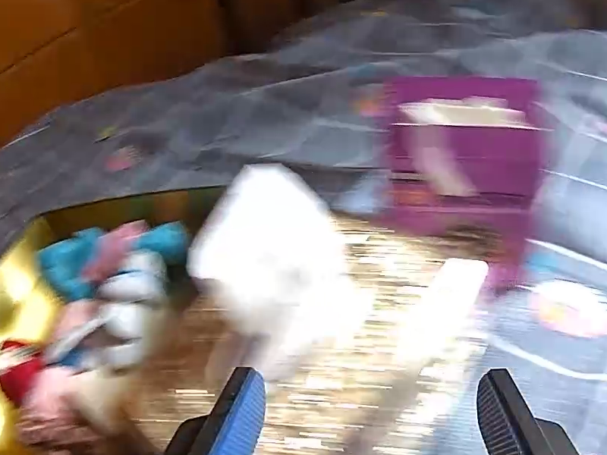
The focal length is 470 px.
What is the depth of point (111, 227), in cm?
43.8
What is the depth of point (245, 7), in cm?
120.2
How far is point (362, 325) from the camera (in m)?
0.20
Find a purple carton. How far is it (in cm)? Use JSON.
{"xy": [467, 139], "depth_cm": 25.1}
